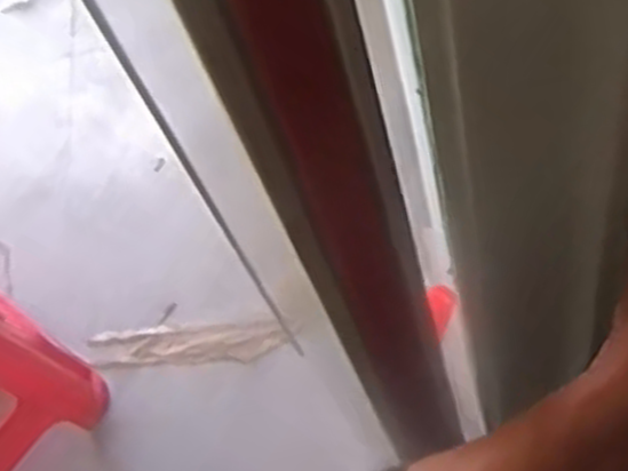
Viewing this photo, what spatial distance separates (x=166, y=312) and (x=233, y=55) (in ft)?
4.26

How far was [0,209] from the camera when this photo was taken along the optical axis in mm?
1677

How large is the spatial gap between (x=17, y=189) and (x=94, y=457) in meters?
0.50

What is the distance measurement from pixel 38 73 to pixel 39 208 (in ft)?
0.96

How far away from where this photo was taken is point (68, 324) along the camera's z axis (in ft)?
5.23

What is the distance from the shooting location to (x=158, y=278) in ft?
5.22

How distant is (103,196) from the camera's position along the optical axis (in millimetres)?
1654

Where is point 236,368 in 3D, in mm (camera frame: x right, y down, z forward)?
(-106, 198, 1476)

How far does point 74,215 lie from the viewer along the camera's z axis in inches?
64.75

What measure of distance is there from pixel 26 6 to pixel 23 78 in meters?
0.18

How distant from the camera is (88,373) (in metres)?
1.48

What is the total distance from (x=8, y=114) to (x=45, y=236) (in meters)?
0.28

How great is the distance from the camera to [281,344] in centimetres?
146.7

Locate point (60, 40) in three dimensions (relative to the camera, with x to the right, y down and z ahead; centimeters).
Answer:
(-46.9, -38.1, 184.4)

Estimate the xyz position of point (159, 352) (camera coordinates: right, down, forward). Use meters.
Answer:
(-0.221, 0.172, 1.497)

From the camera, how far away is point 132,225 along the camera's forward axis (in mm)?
1627

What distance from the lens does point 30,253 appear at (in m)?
1.64
